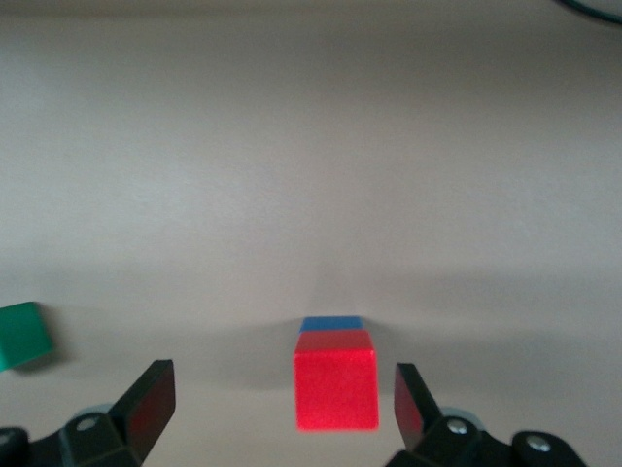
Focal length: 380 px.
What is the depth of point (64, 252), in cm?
34.4
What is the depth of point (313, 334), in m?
0.28
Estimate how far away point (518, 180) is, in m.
0.32
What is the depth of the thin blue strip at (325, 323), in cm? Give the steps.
Real span ≈ 4.9 cm
Edges: (302, 325), (362, 321)
Span in the image = √((362 - 302)² + (325 - 321)²) = 60 px
Depth = focal length × real span / span in the image = 380 × 4.9 / 60 = 31.0 cm
